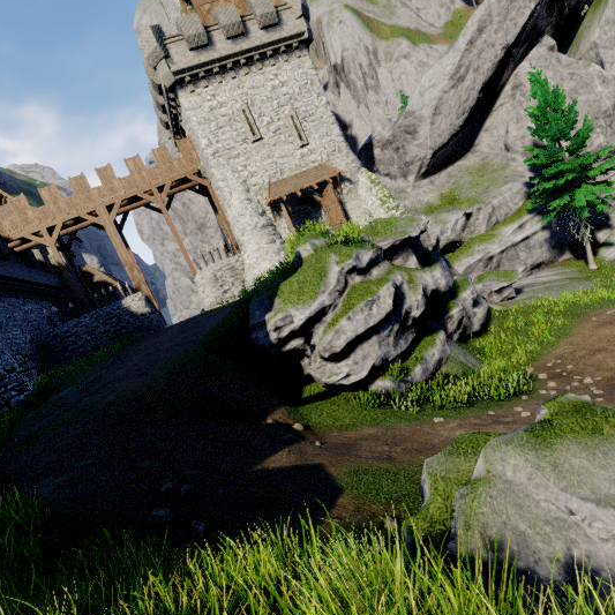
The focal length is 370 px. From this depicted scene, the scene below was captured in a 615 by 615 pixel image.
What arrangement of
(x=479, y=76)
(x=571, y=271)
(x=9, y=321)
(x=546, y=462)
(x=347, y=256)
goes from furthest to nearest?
(x=479, y=76), (x=571, y=271), (x=9, y=321), (x=347, y=256), (x=546, y=462)

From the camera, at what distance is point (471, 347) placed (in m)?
18.7

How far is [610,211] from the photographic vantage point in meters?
28.9

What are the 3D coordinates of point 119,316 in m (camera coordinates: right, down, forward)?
(-13.27, 0.68, 25.48)

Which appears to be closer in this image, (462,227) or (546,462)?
(546,462)

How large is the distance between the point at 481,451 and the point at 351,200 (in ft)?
80.8

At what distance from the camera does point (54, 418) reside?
11.5 m

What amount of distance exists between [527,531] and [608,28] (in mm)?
38862

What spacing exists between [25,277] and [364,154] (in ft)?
102

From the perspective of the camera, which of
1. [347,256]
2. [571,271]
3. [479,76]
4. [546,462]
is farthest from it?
[479,76]

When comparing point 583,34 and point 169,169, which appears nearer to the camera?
point 169,169

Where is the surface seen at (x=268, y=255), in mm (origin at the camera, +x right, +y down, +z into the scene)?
(-2711, -3506, 25395)

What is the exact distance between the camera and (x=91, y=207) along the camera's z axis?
85.1 ft

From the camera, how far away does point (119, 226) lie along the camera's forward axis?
2887 centimetres

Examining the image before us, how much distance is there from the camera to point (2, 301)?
2243cm

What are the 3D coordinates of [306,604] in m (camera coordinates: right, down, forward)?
(-0.01, 2.20, 2.63)

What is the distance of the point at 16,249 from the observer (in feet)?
88.2

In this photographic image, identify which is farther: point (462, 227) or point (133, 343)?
point (462, 227)

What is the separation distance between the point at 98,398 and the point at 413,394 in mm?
10621

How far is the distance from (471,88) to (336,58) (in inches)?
1141

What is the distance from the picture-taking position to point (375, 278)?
14.1 m

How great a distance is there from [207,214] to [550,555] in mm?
57102

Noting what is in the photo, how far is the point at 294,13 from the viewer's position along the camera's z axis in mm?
26453
